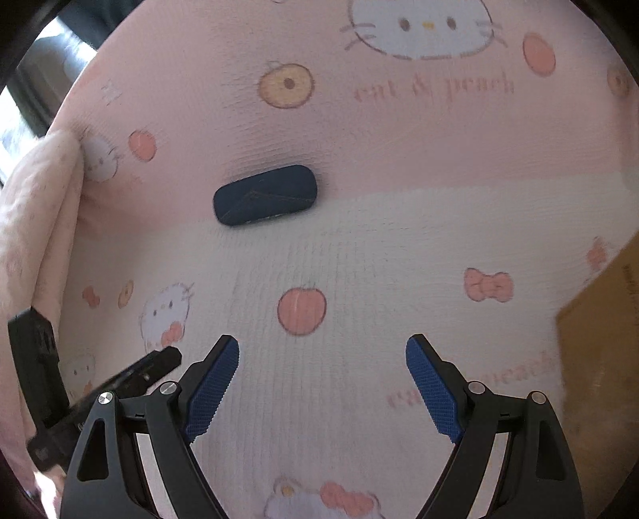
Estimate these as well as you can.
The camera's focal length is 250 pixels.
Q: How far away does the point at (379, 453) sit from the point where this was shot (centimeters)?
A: 16.1 centimeters
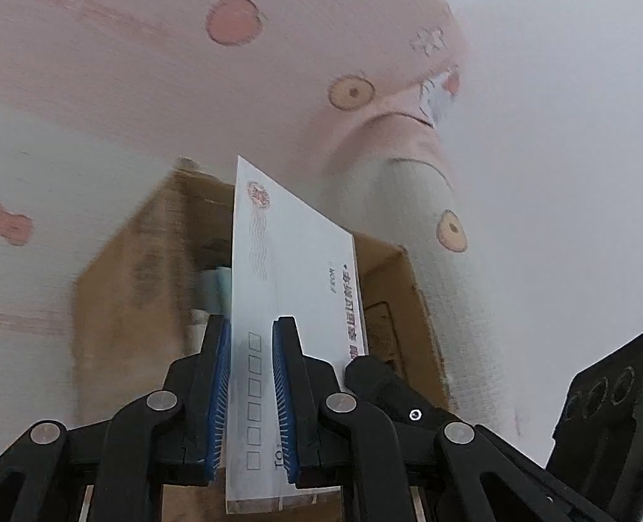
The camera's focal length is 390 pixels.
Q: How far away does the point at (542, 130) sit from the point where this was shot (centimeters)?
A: 51.7 centimeters
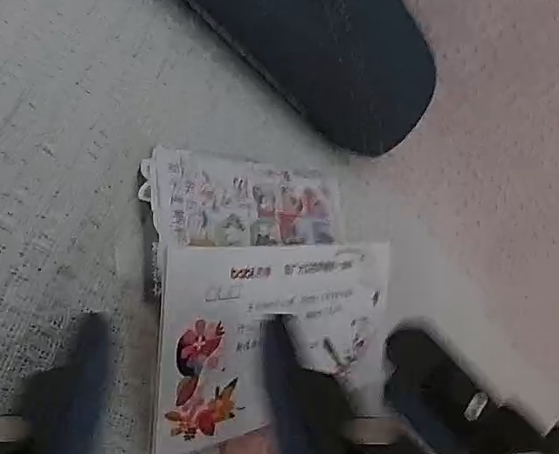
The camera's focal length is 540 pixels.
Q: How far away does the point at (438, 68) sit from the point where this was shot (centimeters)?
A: 24.5 centimeters
